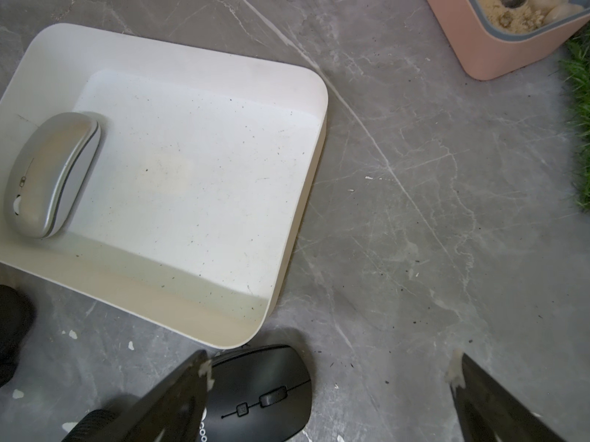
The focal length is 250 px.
Query: what is distance of the storage box located at 176,50 to the camera
(in centimeters) Format: JSON
Result: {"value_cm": 23.6}
Query: How far does the camera sit from the surface at 531,44 in centimeters? Format: JSON
Result: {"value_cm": 15.9}
Query: I need to know which is nearer the camera, the surface at 554,398 or the surface at 311,41. Format: JSON
Result: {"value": "surface at 554,398"}
Query: Would you say the surface at 165,193 lies more than 16 cm from where the camera is? Format: JSON
Result: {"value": true}
Query: Between the surface at 170,252 and the surface at 329,317, which is further from where the shot was taken? Format: JSON
Result: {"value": "surface at 170,252"}
Query: Give me the range from the camera to the surface at 173,62. (in centimeters) Format: JSON
Result: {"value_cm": 24.8}
Query: If I drew a straight line from the surface at 170,252 to the storage box located at 176,50, how long would it be in centimeters? Format: JSON
Result: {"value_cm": 17.0}
